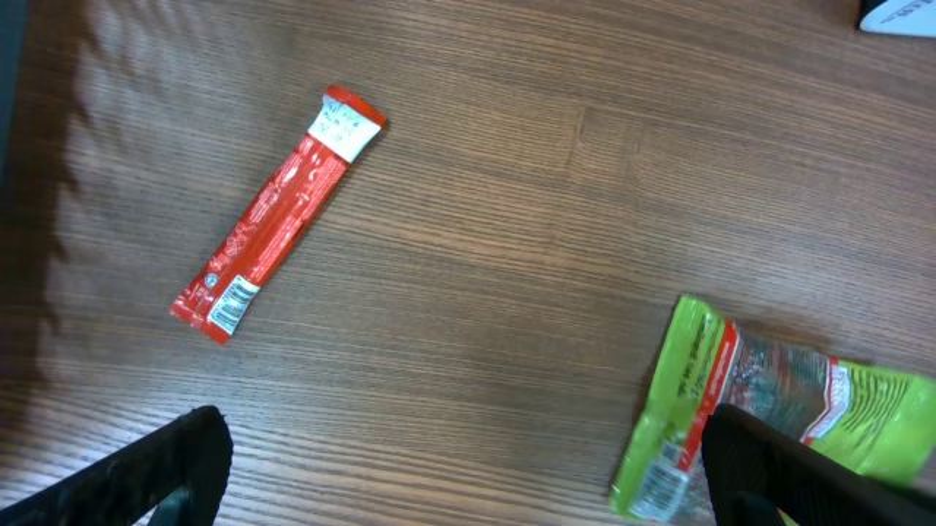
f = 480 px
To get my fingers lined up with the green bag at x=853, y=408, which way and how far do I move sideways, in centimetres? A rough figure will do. 23 cm to the right
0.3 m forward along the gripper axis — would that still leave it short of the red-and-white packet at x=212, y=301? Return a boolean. false
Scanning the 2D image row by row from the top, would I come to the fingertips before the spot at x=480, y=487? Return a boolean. true
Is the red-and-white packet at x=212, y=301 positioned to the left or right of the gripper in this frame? left
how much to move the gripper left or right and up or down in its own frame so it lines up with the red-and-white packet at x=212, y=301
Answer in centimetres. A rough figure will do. 14 cm to the left, then 6 cm down
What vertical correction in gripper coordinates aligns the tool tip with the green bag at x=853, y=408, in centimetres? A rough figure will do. 13 cm down
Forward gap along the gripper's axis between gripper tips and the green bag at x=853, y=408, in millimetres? about 148 mm
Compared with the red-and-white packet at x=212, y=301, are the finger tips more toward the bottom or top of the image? bottom
